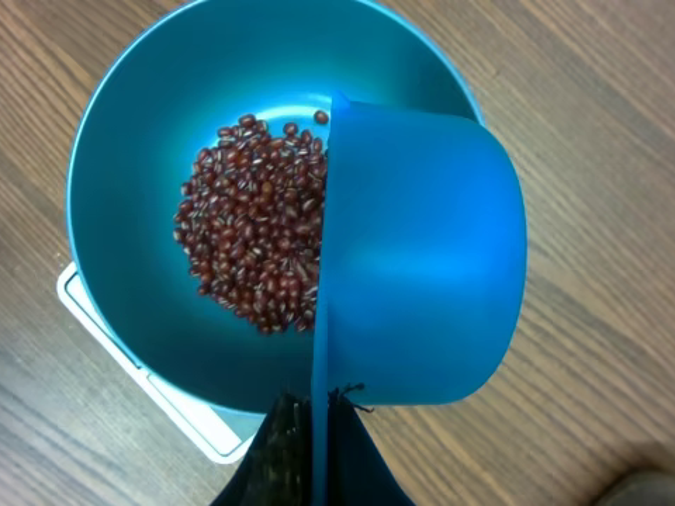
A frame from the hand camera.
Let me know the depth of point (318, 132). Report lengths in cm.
23.4 cm
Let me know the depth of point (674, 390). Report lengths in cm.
27.5 cm
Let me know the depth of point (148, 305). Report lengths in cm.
20.1 cm
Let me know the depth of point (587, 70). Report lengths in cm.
26.9 cm
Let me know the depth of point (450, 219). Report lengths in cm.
10.2 cm
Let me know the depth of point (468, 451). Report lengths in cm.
27.9 cm
